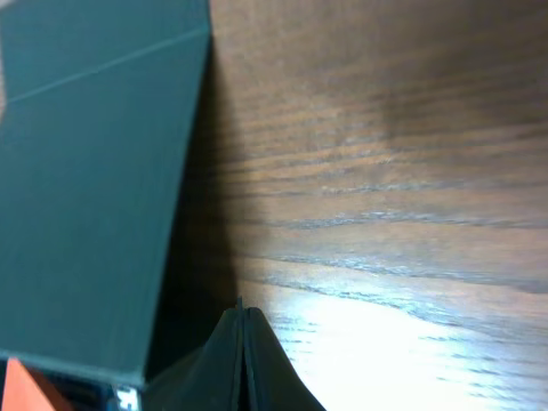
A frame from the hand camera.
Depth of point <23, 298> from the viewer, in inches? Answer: 7.1
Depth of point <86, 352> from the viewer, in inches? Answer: 5.9
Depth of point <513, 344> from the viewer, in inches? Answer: 6.3
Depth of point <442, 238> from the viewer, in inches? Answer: 6.5
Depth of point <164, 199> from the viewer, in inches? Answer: 6.5
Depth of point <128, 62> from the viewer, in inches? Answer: 8.8
